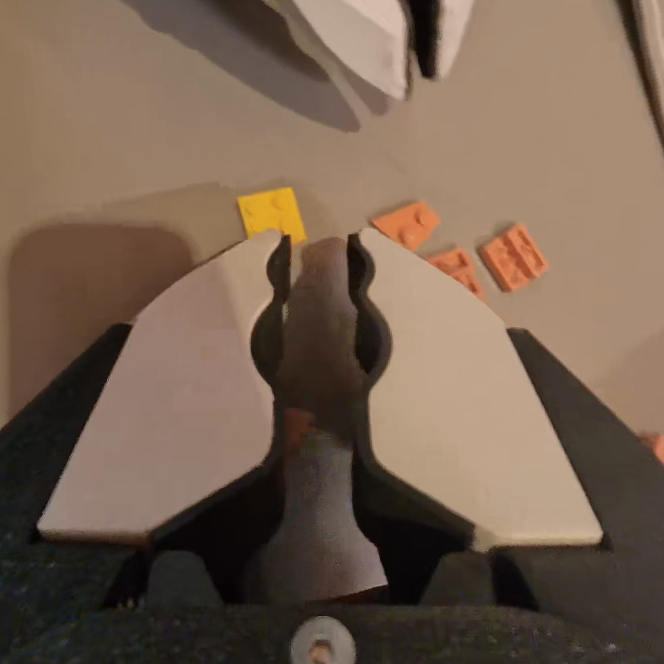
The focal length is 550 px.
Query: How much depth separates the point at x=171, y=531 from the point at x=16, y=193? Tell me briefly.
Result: 0.076 m.
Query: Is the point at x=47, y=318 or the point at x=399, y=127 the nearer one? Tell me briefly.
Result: The closer one is the point at x=47, y=318.
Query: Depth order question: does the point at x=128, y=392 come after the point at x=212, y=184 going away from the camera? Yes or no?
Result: no
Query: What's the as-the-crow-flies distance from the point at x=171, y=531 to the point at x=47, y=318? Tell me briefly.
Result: It comes to 0.098 m.
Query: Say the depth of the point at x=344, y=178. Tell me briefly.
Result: That's 0.162 m.
